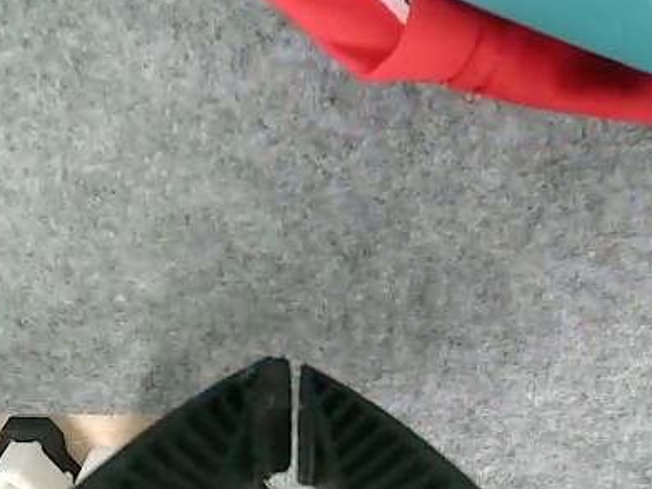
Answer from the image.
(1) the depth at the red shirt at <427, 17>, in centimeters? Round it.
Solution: approximately 14 centimeters
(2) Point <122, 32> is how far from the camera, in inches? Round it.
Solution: approximately 8 inches
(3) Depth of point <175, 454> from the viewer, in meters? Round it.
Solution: approximately 0.10 meters
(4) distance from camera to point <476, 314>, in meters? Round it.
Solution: approximately 0.22 meters
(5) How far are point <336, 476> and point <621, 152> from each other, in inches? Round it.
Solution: approximately 5 inches
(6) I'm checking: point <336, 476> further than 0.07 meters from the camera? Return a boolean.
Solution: true
